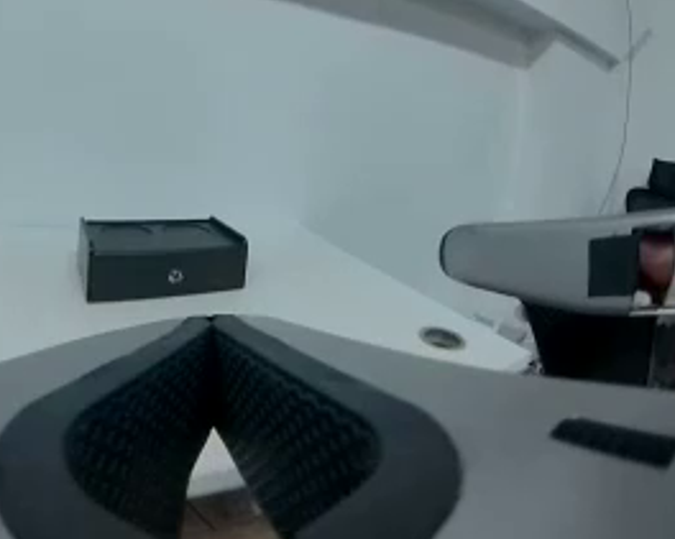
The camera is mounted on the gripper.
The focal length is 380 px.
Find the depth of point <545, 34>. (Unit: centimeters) roughly 140.6 cm
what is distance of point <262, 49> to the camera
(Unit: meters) roughly 0.803 m
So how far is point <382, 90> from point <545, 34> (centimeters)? roughly 92.8 cm
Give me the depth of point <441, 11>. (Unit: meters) roughly 1.110 m
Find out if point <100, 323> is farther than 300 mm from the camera yes
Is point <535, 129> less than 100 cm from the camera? no
